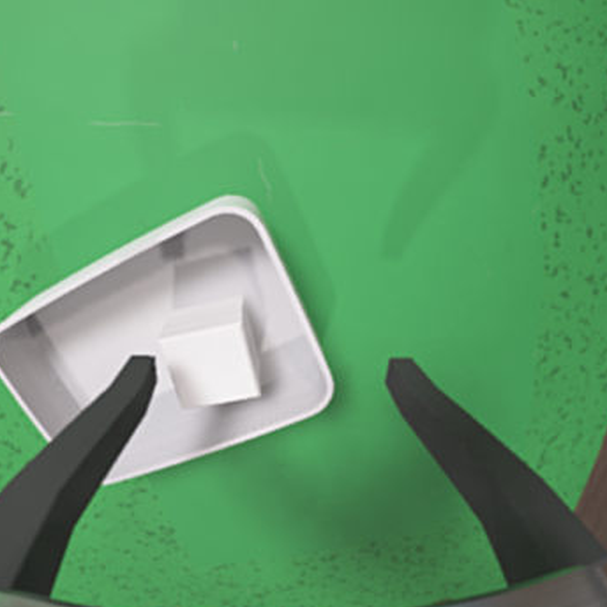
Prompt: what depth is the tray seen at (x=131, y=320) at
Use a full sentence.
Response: The distance from the camera to the tray seen at (x=131, y=320) is 174 mm.

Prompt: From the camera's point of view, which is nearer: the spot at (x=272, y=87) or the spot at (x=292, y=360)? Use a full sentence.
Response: Between the spot at (x=292, y=360) and the spot at (x=272, y=87), the nearer to the camera turns out to be the spot at (x=272, y=87).

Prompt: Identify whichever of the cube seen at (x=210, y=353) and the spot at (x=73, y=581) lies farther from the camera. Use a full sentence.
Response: Of the cube seen at (x=210, y=353) and the spot at (x=73, y=581), the one with the larger depth is the spot at (x=73, y=581).

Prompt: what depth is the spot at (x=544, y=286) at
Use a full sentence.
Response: The spot at (x=544, y=286) has a depth from the camera of 197 mm.

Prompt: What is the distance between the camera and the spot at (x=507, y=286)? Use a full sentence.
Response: From the lens, the spot at (x=507, y=286) is about 194 mm away.

